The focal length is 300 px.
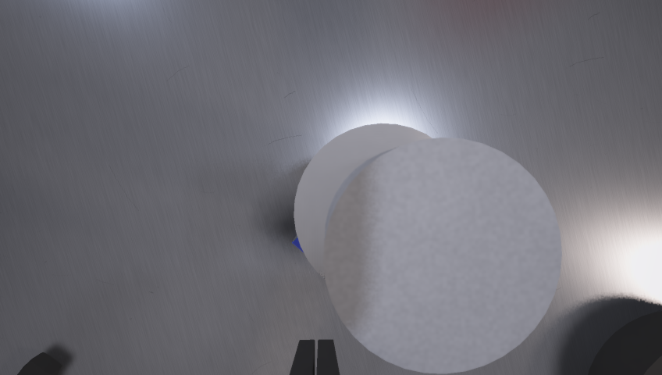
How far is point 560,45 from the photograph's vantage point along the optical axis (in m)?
0.169

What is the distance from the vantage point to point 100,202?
0.563ft

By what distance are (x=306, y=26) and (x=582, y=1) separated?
15.6cm

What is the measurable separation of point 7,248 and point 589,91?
0.345 m

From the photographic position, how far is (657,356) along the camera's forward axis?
0.155 m

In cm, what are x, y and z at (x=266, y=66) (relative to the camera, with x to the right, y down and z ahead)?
(-3.6, -6.8, 16.9)

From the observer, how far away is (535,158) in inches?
6.79

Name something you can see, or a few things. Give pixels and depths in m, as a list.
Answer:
- bottle [428, 245]: 0.037 m

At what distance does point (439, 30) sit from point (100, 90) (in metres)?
0.194

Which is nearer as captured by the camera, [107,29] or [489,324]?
[489,324]

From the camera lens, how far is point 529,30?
0.169m

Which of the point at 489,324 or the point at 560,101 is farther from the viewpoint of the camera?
the point at 560,101

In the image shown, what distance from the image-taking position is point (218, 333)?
0.176m

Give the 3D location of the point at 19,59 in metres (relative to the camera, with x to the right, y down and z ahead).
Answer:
(-0.174, -0.071, 0.167)

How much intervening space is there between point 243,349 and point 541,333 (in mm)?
177

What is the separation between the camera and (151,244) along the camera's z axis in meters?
0.173

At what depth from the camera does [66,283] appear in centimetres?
17.4
